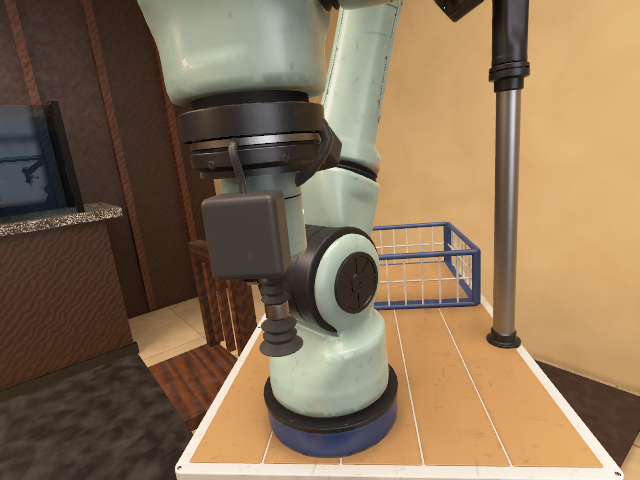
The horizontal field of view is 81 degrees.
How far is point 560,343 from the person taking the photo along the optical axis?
2.078 meters

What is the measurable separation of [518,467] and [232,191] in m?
0.411

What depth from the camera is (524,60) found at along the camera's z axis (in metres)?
0.499

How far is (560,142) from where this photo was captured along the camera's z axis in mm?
1865

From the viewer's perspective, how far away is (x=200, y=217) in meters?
3.644

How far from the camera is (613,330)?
6.116ft

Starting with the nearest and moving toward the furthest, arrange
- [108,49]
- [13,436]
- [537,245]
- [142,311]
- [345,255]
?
[345,255], [13,436], [537,245], [108,49], [142,311]

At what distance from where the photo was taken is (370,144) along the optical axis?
41.9 centimetres

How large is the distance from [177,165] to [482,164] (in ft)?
8.263

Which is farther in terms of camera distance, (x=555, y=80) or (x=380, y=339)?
(x=555, y=80)

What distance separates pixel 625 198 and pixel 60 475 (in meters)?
2.226

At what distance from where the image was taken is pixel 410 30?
2375mm

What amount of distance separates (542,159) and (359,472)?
6.623 ft

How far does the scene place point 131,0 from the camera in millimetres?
3061

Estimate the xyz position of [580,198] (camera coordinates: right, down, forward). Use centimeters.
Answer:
(128.6, -20.5, 185.0)

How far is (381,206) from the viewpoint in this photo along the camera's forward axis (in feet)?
9.516

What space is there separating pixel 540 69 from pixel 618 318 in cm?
128.6

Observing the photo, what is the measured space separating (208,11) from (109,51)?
11.807ft

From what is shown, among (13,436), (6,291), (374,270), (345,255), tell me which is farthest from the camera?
(6,291)

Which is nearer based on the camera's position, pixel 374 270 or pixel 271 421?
pixel 374 270

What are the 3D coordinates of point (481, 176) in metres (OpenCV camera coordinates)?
(0.957, -0.376, 2.221)

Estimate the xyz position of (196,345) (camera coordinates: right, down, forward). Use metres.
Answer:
(-0.906, 0.774, 2.750)

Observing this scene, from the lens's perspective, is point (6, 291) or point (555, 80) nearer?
point (555, 80)
